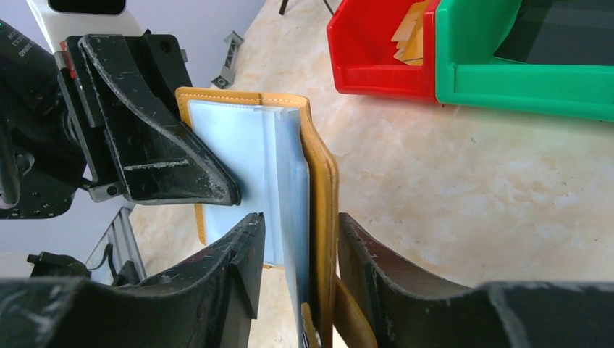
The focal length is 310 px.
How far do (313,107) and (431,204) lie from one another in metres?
0.211

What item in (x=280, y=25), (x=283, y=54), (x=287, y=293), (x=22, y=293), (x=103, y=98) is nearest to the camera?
(x=22, y=293)

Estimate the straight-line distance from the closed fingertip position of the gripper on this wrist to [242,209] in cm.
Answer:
3.8

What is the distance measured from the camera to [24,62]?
215 mm

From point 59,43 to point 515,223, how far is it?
296mm

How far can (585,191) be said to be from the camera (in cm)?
18.7

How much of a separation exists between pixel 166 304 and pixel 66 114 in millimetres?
249

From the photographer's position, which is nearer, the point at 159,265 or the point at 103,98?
the point at 103,98

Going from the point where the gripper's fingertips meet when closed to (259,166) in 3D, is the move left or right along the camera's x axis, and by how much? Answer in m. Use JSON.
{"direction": "left", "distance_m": 0.019}

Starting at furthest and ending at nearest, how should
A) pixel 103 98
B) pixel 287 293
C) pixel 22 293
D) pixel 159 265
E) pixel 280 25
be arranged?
pixel 280 25 > pixel 159 265 > pixel 287 293 > pixel 103 98 > pixel 22 293

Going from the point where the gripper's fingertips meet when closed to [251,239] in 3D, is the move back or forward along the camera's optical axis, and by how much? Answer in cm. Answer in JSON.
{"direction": "back", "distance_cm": 4.2}

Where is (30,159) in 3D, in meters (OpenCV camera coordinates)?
(-0.214, -0.013, 0.239)

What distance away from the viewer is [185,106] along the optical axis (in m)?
0.170

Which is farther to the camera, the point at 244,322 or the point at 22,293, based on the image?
the point at 244,322

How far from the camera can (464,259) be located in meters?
0.214

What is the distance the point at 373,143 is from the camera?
12.27 inches

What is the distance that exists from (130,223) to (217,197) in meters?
0.593

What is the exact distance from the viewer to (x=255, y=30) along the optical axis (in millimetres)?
654

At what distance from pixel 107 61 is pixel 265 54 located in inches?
16.95

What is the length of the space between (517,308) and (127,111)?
20.5 cm

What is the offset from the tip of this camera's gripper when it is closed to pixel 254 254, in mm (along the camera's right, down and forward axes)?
(-15, 7, -39)

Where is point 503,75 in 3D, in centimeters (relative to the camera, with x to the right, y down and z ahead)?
(12.9, -6.6, 20.4)

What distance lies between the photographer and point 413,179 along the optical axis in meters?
0.265

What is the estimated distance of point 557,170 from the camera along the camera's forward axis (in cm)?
20.0

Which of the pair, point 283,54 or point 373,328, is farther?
point 283,54

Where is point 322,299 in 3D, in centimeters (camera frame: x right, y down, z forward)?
(0.5, 4.1, 10.5)

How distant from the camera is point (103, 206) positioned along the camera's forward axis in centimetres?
69.9
